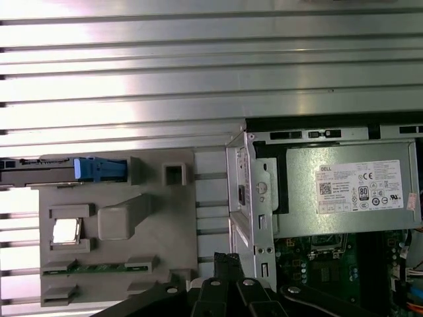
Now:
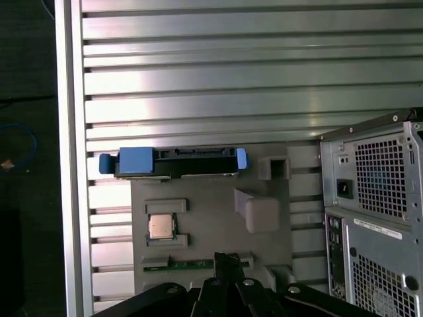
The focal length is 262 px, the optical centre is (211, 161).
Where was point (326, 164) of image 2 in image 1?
[231, 170]
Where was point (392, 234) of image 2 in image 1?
[245, 242]
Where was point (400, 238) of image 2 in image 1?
[247, 245]
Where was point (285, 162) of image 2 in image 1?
[181, 169]
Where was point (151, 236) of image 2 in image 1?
[55, 240]
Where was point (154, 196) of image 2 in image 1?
[60, 201]
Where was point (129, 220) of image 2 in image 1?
[37, 224]
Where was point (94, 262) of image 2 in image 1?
[4, 266]
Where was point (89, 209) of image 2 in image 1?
[0, 214]
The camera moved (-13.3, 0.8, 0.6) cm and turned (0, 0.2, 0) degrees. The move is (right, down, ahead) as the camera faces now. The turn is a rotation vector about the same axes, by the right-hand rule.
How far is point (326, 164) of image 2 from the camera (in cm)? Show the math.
In image 1: (231, 170)
Lens distortion: small
Corrected for the turn = (231, 170) rotated by (0, -0.2, 0) degrees = (230, 170)
Parallax in x = 230 - 326 = -96 px
Pixels from centre = 230 - 211 = 19 px
Depth = (focal length * move right - pixels from centre * move ahead) / parallax = (262 * (-13.3) - 19 * 0.6) / (-96) = (-3484.6 - 11.4) / (-96) = -3496 / (-96) = 36.4 cm
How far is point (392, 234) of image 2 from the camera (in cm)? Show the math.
In image 1: (245, 242)
Lens distortion: small
Corrected for the turn = (245, 242) rotated by (0, -0.2, 0) degrees = (244, 242)
Parallax in x = 244 - 392 = -148 px
Pixels from centre = 244 - 211 = 33 px
Depth = (focal length * move right - pixels from centre * move ahead) / parallax = (262 * (-13.3) - 33 * 0.6) / (-148) = (-3484.6 - 19.8) / (-148) = -3504.4 / (-148) = 23.7 cm
